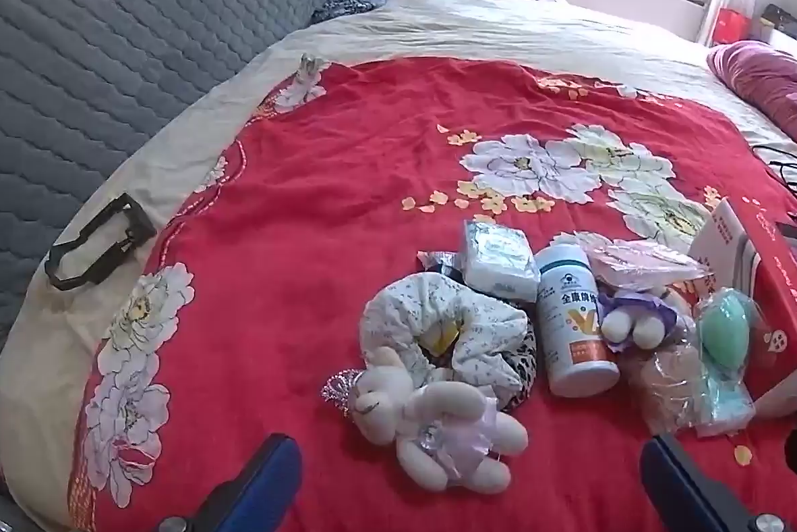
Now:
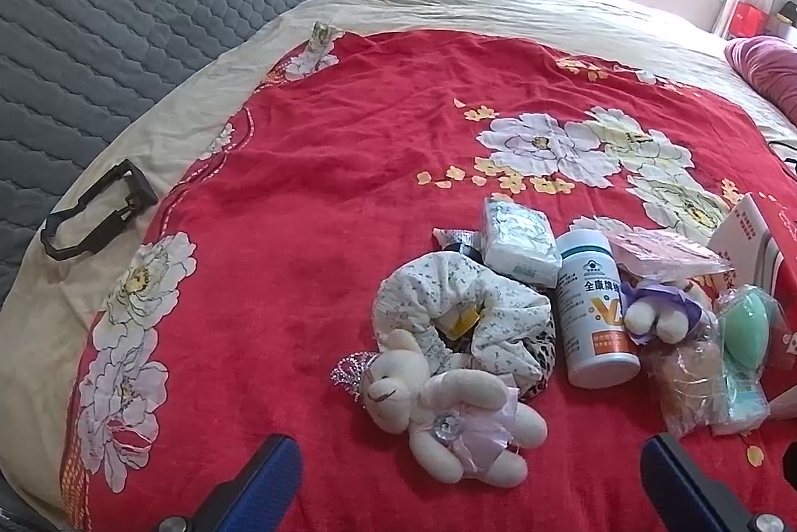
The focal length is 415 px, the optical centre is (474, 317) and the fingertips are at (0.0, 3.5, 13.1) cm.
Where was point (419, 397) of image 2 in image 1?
[404, 409]
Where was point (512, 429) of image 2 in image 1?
[493, 436]
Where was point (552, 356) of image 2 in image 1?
[533, 368]
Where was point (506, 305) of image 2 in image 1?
[484, 320]
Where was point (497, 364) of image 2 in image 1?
[477, 376]
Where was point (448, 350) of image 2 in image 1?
[431, 366]
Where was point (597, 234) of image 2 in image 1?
[575, 249]
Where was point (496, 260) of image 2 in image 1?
[476, 279]
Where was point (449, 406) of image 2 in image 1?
[432, 417]
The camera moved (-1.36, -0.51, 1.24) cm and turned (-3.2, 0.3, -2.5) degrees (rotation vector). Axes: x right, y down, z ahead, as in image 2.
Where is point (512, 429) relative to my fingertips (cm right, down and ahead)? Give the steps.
Match in image 1: (493, 436)
Lens distortion: small
With the camera's turn undone = (493, 436) rotated by (3.2, -0.3, 2.5) degrees = (486, 412)
Disparity in x = 486 - 512 = -26 px
Pixels from centre = 486 - 474 = 12 px
Depth = (focal length * move right - pixels from centre * move ahead) / disparity = (415 * (-1.36) - 12 * 1.24) / (-26) = (-564.4 - 14.88) / (-26) = -579.28 / (-26) = 22.3 cm
Right of the camera = (x - centre x) * depth / focal length = (512 - 474) * 22.3 / 415 = 2.0 cm
Down from the camera = (y - centre y) * depth / focal length = (429 - 317) * 22.3 / 415 = 6.0 cm
From the fingertips = (right, down, depth) - fingertips = (2.0, 6.0, 22.3) - (0.0, 3.5, 13.1) = (2.0, 2.5, 9.2) cm
Is that point where the fingertips would close? no
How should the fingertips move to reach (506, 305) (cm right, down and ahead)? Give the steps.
Match in image 1: (484, 320)
Lens distortion: small
With the camera's turn undone = (484, 320) rotated by (3.2, -0.3, 2.5) degrees = (482, 297)
Disparity in x = 482 - 506 = -24 px
Pixels from centre = 482 - 474 = 8 px
Depth = (focal length * move right - pixels from centre * move ahead) / disparity = (415 * (-1.36) - 8 * 1.24) / (-24) = (-564.4 - 9.92) / (-24) = -574.32 / (-24) = 23.9 cm
Right of the camera = (x - centre x) * depth / focal length = (506 - 474) * 23.9 / 415 = 1.8 cm
Down from the camera = (y - centre y) * depth / focal length = (305 - 317) * 23.9 / 415 = -0.7 cm
From the fingertips = (right, down, depth) - fingertips = (1.8, -0.7, 23.9) - (0.0, 3.5, 13.1) = (1.8, -4.2, 10.8) cm
Is that point where the fingertips would close? no
